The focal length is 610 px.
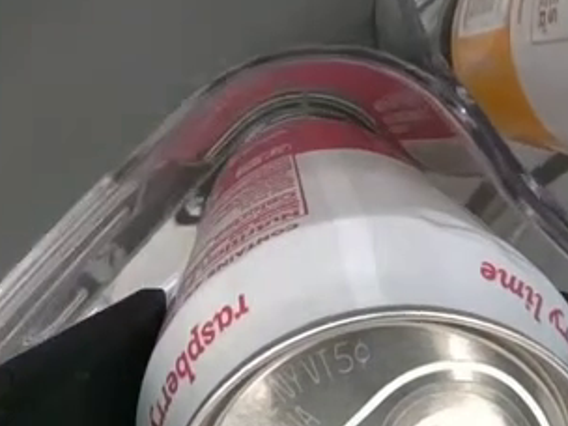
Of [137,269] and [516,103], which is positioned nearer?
[516,103]

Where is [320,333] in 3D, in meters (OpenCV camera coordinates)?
(0.004, 0.014, 0.068)

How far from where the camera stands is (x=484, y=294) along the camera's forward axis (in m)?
0.071

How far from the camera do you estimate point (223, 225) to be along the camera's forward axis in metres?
0.099

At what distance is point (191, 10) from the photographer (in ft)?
0.638

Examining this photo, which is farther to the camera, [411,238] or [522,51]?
[522,51]

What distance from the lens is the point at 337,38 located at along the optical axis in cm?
19.6

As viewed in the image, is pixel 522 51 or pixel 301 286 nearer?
pixel 301 286

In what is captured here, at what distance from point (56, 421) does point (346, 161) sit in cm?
6.3

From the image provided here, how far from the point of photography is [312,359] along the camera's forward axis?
0.230 feet

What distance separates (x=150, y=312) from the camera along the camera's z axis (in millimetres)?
99

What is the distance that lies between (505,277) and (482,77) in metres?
0.097

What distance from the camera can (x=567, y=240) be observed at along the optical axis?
0.668 feet

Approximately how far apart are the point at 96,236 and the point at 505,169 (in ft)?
0.449

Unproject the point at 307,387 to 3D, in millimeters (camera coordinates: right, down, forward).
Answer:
(3, 21, 71)

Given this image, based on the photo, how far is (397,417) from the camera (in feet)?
0.240

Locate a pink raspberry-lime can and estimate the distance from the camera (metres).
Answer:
(337,342), 0.069 metres

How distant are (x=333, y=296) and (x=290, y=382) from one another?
0.037ft
